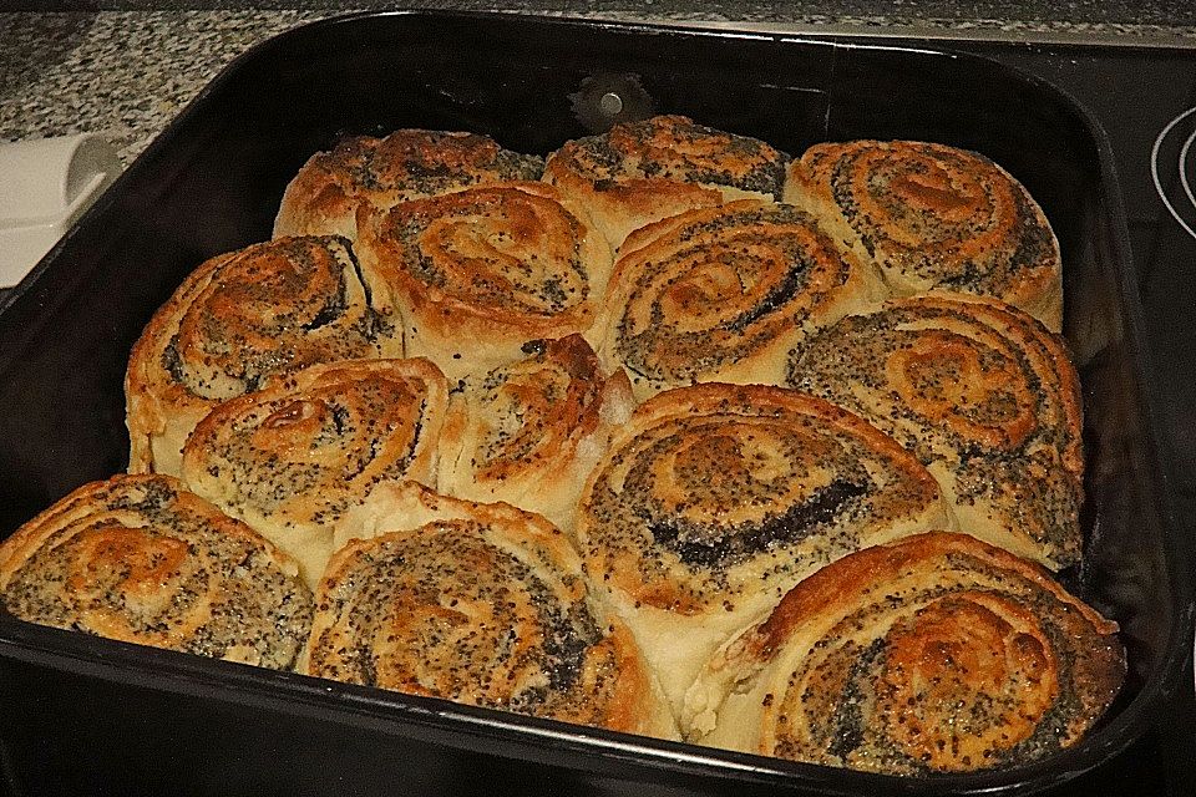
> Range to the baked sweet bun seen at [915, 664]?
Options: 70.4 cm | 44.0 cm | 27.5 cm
44.0 cm
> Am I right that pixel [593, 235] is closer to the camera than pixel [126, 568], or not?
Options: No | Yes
No
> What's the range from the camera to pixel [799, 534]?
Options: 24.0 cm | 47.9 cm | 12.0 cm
47.9 cm
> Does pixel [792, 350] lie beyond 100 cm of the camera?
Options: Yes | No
No
